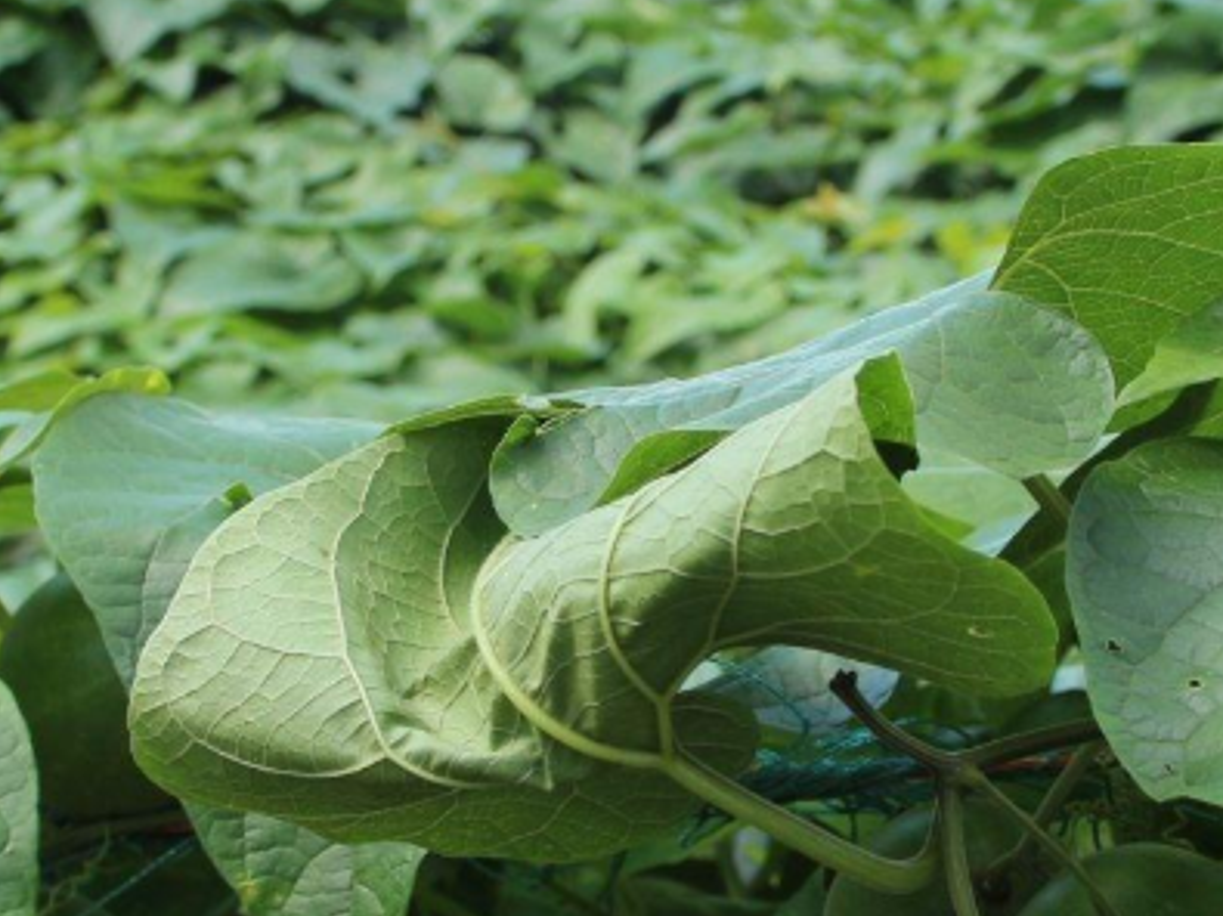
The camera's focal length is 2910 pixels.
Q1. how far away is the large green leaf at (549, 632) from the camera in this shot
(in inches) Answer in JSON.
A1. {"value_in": 19.2}

